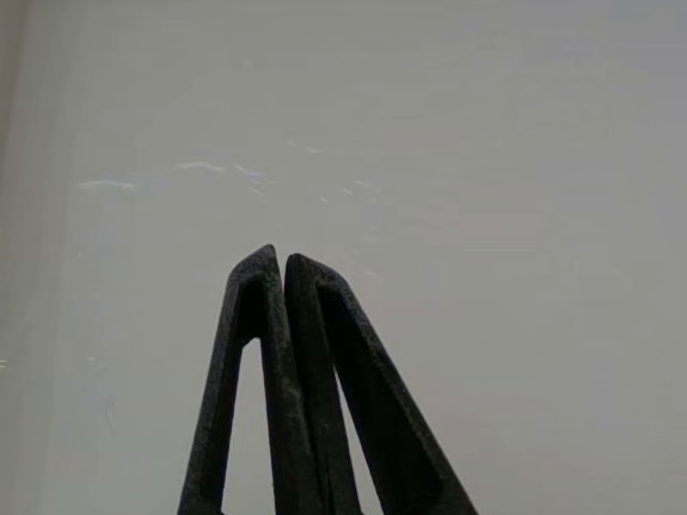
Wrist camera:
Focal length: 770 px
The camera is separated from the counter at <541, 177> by 269 mm.
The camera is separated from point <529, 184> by 267 mm.
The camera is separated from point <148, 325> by 221 mm.
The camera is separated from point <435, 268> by 242 mm.
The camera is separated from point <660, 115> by 293 mm.
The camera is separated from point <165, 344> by 217 mm.
